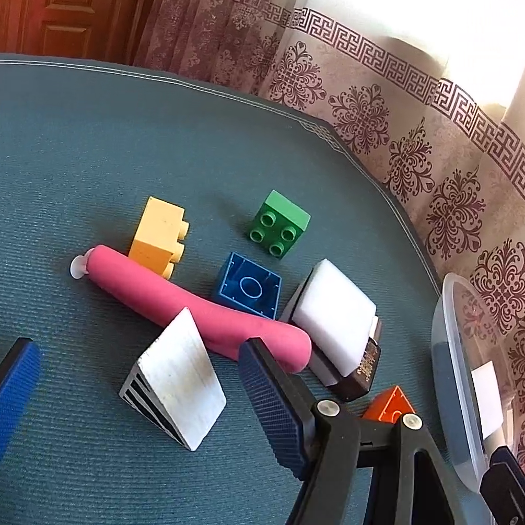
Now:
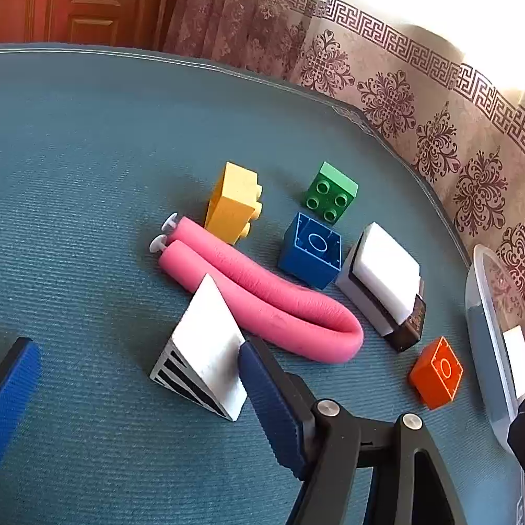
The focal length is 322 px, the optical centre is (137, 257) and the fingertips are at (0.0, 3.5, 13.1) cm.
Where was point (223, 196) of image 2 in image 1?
[137, 239]
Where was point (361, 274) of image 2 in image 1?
[301, 322]
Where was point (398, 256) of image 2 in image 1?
[350, 297]
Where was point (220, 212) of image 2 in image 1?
[137, 254]
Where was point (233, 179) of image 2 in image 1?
[152, 218]
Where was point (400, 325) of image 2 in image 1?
[346, 377]
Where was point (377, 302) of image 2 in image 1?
[320, 352]
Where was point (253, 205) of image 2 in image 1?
[172, 248]
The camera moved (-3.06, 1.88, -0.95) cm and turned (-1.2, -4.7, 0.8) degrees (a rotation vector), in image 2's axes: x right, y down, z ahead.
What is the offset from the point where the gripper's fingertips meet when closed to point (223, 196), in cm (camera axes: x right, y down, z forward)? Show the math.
Same point in image 1: (137, 239)
Lens distortion: small
Corrected for the turn = (137, 239) rotated by (1.2, 4.7, -0.8) degrees = (163, 232)
Parallax in x = 163 - 223 = -60 px
Pixels from centre = 163 - 137 = 26 px
Depth = (focal length * move right - pixels from centre * move ahead) / parallax = (322 * (-3.06) - 26 * (-0.95)) / (-60) = (-985.32 - (-24.7)) / (-60) = -960.62 / (-60) = 16.0 cm
Right of the camera ~ 4.5 cm
Down from the camera ~ -3.2 cm
Offset = (right, down, depth) - fingertips = (4.5, -3.2, 16.0) - (0.0, 3.5, 13.1) = (4.5, -6.7, 2.9) cm
Would the fingertips close on that exact spot? no
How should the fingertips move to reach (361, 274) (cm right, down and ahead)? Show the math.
Same point in image 1: (301, 322)
Lens distortion: too large to triangulate
Estimated depth ~ 14.7 cm
Right of the camera ~ 12.5 cm
Down from the camera ~ 0.9 cm
Offset = (right, down, depth) - fingertips = (12.5, 0.9, 14.7) - (0.0, 3.5, 13.1) = (12.5, -2.6, 1.6) cm
Would the fingertips close on that exact spot? no
